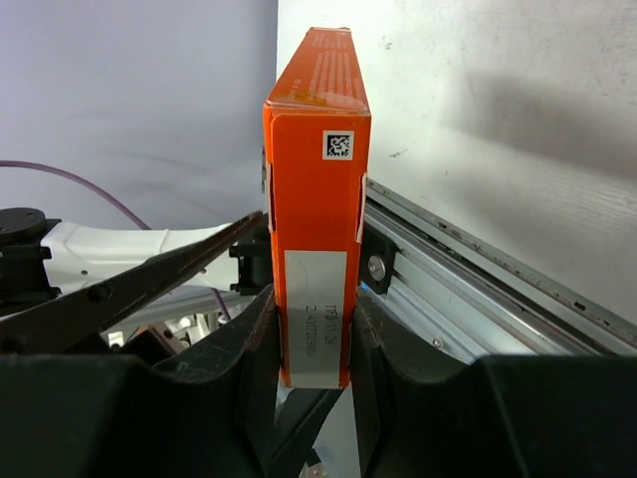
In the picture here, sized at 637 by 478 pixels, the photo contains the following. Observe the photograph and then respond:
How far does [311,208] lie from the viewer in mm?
99

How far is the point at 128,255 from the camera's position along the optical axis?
0.401 m

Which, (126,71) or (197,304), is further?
(197,304)

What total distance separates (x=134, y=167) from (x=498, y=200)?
0.553m

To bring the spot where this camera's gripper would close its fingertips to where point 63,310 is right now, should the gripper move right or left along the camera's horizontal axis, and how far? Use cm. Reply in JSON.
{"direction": "left", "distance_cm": 9.5}

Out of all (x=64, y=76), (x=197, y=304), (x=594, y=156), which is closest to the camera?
(x=594, y=156)

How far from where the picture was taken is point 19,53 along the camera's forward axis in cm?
50.7

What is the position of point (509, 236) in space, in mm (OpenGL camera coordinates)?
(146, 1, -296)

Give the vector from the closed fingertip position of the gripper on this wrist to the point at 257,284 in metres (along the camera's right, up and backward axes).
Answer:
(-0.062, -0.032, -0.282)

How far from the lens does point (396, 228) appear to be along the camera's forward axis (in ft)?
1.419

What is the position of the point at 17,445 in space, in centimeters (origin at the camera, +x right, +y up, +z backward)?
(-2.3, -1.6, -2.9)

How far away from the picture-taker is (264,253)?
0.415 m

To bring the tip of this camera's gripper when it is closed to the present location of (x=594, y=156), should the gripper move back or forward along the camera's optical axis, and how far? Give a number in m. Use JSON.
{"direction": "forward", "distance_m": 0.085}

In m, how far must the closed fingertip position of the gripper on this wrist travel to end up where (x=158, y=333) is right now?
0.117

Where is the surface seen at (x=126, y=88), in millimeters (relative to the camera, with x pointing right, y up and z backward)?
(-283, 223, -580)

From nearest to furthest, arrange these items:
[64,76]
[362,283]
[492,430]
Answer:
1. [492,430]
2. [362,283]
3. [64,76]

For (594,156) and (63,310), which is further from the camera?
(594,156)

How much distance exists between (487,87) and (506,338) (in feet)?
0.647

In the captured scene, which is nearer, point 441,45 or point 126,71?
point 441,45

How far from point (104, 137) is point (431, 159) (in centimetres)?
49.6

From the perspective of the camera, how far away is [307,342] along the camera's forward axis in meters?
0.127

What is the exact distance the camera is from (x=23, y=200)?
0.578 m

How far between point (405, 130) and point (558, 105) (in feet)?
0.493

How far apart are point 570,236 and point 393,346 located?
0.226 metres

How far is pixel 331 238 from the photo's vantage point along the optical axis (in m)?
0.104

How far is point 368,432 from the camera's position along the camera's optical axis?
0.081m

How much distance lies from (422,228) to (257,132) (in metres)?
0.408
